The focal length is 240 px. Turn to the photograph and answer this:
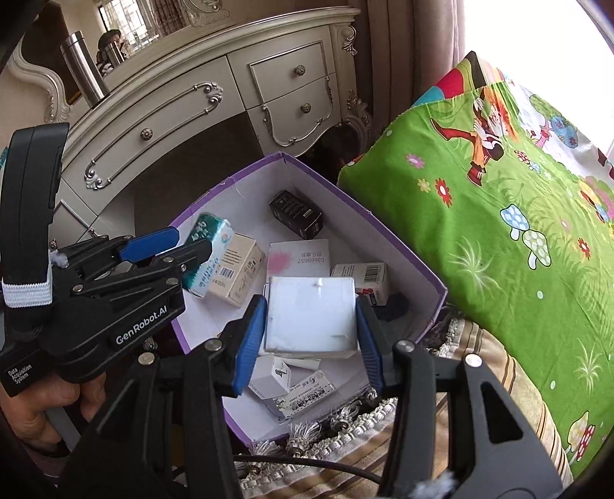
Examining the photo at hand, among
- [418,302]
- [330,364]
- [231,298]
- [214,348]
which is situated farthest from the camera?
[231,298]

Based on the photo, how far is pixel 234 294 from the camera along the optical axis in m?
0.316

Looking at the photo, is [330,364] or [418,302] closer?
[418,302]

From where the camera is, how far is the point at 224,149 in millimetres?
979

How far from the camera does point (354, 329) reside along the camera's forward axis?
0.328 feet

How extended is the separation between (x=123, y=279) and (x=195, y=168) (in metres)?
1.028

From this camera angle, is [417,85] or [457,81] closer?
[457,81]

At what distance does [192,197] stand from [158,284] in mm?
1086

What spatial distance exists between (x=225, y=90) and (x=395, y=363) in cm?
54.2

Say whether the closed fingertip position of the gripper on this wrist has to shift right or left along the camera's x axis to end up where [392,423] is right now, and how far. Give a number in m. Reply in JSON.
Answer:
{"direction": "right", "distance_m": 0.052}

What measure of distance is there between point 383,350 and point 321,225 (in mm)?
305

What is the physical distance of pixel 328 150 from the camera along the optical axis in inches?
45.61

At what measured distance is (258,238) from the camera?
0.399 meters

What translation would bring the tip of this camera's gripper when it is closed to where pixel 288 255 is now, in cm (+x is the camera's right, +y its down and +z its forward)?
(-3.3, -1.2, 20.2)

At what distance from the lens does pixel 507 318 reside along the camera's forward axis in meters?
0.166

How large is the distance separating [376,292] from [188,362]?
0.232 m

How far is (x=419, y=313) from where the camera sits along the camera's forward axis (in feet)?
0.848

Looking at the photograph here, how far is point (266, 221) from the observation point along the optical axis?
1.350 feet

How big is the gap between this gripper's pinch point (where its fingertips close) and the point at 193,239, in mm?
106

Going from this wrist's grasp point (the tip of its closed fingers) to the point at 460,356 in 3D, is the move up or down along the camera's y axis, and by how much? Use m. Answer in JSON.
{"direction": "down", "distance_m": 0.062}

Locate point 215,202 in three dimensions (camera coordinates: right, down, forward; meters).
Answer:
(-0.145, -0.054, 0.334)

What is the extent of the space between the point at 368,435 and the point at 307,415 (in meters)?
0.143

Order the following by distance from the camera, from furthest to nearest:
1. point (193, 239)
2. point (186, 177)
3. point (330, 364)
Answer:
1. point (186, 177)
2. point (330, 364)
3. point (193, 239)

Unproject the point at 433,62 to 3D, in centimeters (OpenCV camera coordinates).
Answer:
(29.9, -43.0, 39.9)

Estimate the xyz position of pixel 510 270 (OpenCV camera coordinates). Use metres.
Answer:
(0.220, 0.036, 0.190)

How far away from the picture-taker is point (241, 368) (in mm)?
70

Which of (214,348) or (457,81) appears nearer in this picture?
(214,348)
